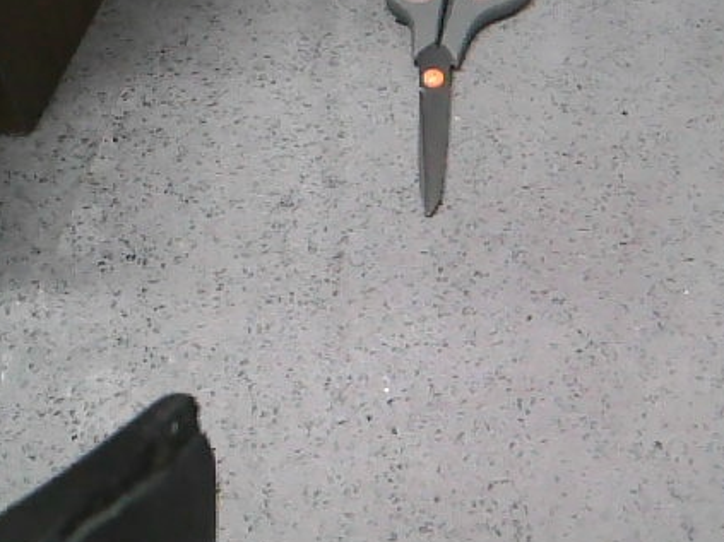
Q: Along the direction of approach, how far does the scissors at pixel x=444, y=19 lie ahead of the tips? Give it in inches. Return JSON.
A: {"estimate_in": 13.7}
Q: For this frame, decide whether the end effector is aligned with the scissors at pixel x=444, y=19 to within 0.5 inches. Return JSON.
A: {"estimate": false}
